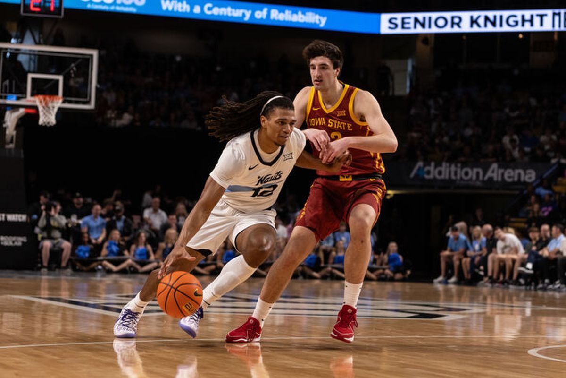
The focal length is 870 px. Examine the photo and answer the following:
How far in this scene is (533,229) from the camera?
1808 cm

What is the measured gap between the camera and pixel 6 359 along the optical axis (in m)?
4.83

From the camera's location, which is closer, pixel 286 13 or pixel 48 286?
pixel 48 286

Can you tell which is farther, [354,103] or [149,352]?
[354,103]

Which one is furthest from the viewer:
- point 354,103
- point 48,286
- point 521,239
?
point 521,239

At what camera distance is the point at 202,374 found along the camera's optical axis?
4.53 metres

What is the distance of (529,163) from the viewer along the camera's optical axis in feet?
72.4

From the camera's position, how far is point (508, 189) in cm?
2245

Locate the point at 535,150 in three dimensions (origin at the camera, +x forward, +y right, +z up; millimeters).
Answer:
(22719, 6622, 1020)

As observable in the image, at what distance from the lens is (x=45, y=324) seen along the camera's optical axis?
683 centimetres

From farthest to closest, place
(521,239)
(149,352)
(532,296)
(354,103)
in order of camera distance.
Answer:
1. (521,239)
2. (532,296)
3. (354,103)
4. (149,352)

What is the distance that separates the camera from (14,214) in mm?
16406

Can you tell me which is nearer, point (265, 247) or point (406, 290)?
point (265, 247)

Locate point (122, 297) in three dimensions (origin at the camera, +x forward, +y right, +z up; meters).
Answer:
(10.38, -1.92, -1.30)

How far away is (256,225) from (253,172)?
0.40 m

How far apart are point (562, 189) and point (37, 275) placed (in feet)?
43.3

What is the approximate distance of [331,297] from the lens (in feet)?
39.3

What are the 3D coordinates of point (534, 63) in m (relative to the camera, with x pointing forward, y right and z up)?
(28.89, 8.37, 4.19)

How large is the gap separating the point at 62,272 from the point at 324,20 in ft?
40.8

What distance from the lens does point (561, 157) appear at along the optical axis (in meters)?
22.6

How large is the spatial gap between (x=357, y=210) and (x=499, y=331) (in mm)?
2183

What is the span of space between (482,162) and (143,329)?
54.9 feet

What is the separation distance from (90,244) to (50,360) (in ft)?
41.9
